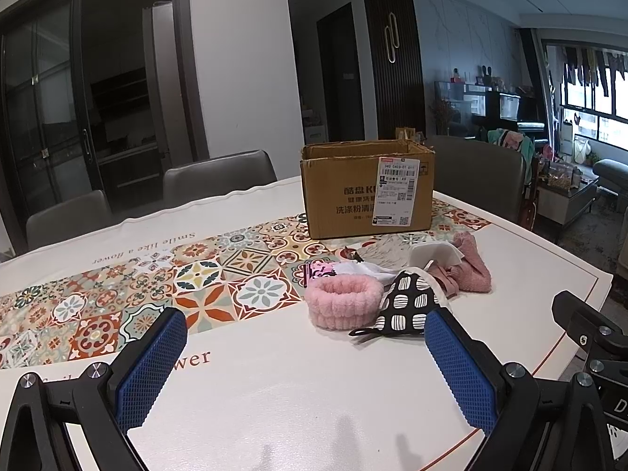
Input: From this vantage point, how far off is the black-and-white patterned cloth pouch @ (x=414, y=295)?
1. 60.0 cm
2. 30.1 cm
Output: 2
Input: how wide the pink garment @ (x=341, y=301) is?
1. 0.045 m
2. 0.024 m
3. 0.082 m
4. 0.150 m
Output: 3
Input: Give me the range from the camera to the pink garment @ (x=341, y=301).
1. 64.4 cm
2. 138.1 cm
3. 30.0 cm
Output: 3
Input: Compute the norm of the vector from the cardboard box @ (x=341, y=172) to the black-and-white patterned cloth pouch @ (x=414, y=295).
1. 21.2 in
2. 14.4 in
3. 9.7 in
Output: 3
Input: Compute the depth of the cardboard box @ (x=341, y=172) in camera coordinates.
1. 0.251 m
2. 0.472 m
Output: 2
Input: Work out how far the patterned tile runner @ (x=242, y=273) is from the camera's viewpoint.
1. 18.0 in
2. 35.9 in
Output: 1
